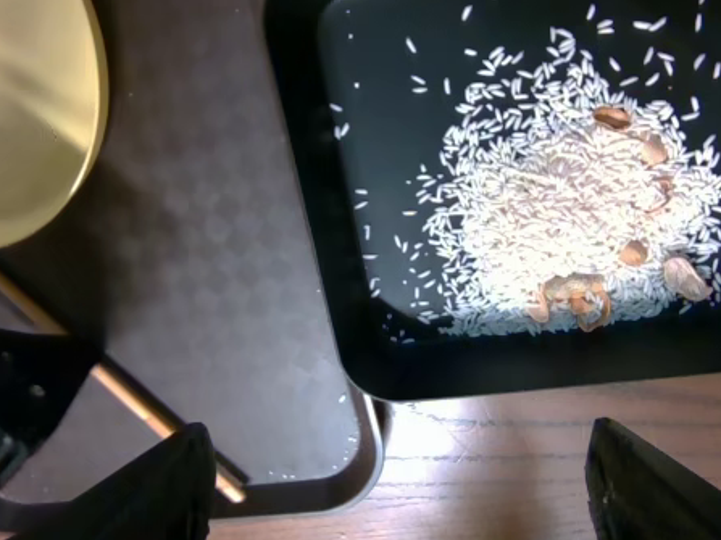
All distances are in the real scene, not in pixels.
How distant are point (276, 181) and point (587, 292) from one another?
159mm

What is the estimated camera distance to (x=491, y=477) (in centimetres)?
29.3

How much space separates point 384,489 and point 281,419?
75mm

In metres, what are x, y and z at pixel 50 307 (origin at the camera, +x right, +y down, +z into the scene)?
(-0.177, 0.021, 0.308)

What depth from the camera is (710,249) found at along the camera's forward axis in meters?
0.229

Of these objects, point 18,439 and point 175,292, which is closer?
point 18,439

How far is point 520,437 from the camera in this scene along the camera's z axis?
282mm

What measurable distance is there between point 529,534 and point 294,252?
0.704 feet

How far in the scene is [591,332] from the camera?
0.249 metres

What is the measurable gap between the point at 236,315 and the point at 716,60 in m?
0.254

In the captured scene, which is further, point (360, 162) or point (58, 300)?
point (58, 300)

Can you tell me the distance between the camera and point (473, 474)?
0.294m

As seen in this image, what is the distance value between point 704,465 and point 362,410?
184mm

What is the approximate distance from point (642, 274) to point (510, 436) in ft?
0.368

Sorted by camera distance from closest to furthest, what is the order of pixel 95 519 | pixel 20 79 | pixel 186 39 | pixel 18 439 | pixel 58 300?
pixel 95 519 → pixel 18 439 → pixel 186 39 → pixel 20 79 → pixel 58 300

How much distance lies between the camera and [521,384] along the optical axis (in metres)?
0.237

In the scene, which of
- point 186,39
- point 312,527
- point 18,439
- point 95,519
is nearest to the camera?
point 95,519

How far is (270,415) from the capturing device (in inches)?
11.93

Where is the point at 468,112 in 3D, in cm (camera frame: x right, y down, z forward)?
(4.9, -7.0, 23.2)

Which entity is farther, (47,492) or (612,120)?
(47,492)

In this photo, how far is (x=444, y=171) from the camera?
0.242m

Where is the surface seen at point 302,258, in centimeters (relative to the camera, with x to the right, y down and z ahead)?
(-2.9, -0.6, 26.9)

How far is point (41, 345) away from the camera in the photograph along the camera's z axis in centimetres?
28.4
